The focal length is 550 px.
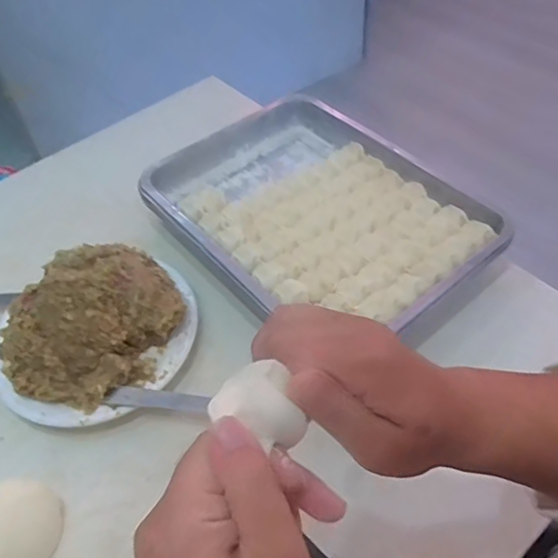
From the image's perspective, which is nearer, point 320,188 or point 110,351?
point 110,351

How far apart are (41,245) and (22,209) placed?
0.258 ft

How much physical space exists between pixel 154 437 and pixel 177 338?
106 mm

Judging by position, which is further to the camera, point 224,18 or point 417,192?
point 224,18

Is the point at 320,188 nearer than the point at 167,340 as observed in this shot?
No

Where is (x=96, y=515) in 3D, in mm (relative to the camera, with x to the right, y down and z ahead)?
(-165, 214, 494)

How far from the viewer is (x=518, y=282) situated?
604mm

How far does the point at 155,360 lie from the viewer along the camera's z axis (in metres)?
0.57

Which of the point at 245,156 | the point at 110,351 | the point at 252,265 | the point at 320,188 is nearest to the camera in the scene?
the point at 110,351

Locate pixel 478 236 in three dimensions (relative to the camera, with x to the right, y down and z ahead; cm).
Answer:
(22.2, -4.8, 60.9)

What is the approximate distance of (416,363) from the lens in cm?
26.7

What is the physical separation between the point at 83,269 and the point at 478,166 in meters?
1.66

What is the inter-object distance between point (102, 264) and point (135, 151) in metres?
0.32

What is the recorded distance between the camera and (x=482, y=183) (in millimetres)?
1921

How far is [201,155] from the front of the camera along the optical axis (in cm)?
72.7

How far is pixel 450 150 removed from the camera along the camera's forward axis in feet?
6.24

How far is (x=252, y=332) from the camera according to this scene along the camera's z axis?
609 mm

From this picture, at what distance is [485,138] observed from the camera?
190.9cm

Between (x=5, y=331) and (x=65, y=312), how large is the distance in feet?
0.25

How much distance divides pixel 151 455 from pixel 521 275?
0.44 meters

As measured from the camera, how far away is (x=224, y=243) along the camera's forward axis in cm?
63.7

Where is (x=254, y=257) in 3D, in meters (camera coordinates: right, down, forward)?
(-0.028, -0.025, 0.617)

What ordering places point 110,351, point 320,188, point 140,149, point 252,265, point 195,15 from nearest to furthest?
1. point 110,351
2. point 252,265
3. point 320,188
4. point 140,149
5. point 195,15
